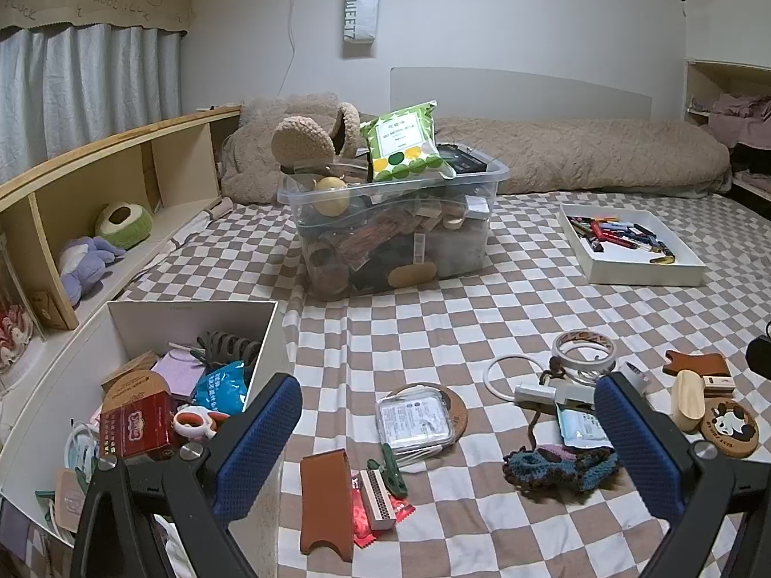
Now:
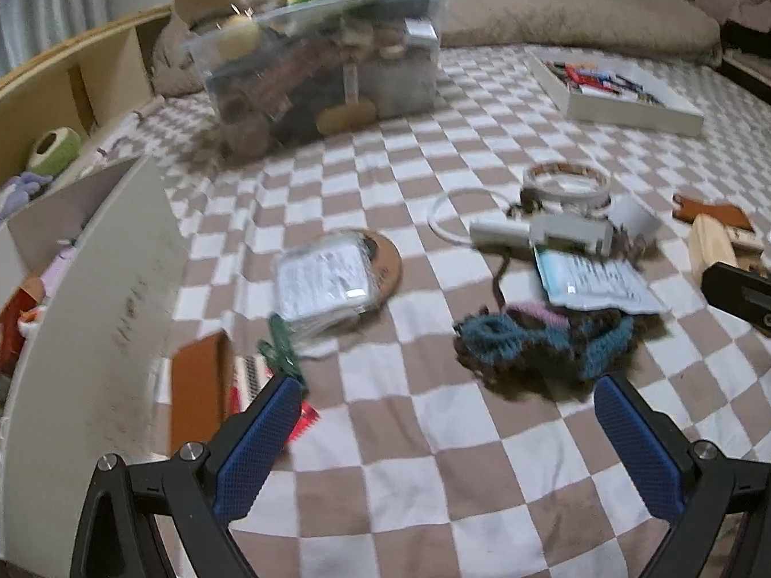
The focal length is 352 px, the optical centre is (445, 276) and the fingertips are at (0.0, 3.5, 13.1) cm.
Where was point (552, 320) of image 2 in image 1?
[566, 455]
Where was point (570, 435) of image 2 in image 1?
[573, 522]
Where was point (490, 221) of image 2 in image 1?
[529, 387]
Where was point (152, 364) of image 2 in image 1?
[279, 465]
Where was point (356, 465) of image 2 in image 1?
[441, 538]
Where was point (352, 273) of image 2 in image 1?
[436, 420]
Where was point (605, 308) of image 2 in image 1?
[600, 447]
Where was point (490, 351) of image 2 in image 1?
[527, 474]
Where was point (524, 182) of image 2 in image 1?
[553, 350]
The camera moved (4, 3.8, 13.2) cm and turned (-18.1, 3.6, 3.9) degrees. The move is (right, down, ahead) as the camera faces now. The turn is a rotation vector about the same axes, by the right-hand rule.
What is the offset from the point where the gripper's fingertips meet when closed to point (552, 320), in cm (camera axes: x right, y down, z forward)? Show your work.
Match in image 1: (566, 455)
Lens distortion: too large to triangulate
Estimated depth ≈ 19.7 cm
Right of the camera ≈ 6.3 cm
Down from the camera ≈ 2.5 cm
Offset = (right, down, depth) − fingertips = (6.3, 2.5, 19.7) − (0.0, 3.5, 13.1) = (6.3, -1.0, 6.6) cm
Is that point where the fingertips would close? no
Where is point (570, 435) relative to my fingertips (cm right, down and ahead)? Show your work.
Match in image 1: (573, 522)
Lens distortion: too large to triangulate
Estimated depth ≈ 17.2 cm
Right of the camera ≈ 7.0 cm
Down from the camera ≈ 8.8 cm
Offset = (right, down, depth) − fingertips = (7.0, 8.8, 17.2) − (0.0, 3.5, 13.1) = (7.0, 5.3, 4.1) cm
Is that point where the fingertips would close? no
